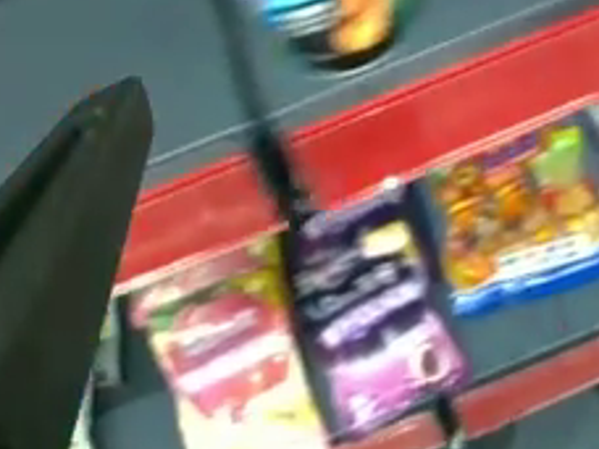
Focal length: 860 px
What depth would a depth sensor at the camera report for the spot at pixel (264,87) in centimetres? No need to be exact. 36 centimetres
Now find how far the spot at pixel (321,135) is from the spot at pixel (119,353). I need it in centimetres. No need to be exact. 51 centimetres
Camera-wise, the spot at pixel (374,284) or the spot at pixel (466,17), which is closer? the spot at pixel (466,17)
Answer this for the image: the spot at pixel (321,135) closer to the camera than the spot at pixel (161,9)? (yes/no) yes
